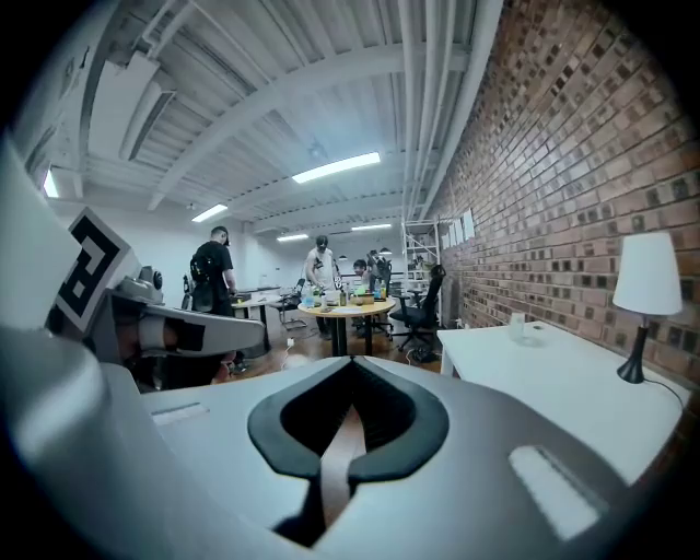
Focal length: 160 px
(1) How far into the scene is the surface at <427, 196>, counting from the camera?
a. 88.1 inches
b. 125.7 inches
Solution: b.
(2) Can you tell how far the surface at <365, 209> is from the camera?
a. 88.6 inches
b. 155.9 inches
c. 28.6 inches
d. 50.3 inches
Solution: b.
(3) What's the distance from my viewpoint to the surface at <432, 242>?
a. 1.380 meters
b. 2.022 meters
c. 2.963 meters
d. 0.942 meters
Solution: c.
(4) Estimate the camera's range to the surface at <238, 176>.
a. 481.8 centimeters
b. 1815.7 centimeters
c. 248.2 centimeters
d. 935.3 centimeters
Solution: c.
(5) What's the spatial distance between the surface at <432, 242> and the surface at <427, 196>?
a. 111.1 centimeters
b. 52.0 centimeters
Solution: a.
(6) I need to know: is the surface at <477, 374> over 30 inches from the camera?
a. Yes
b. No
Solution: b.
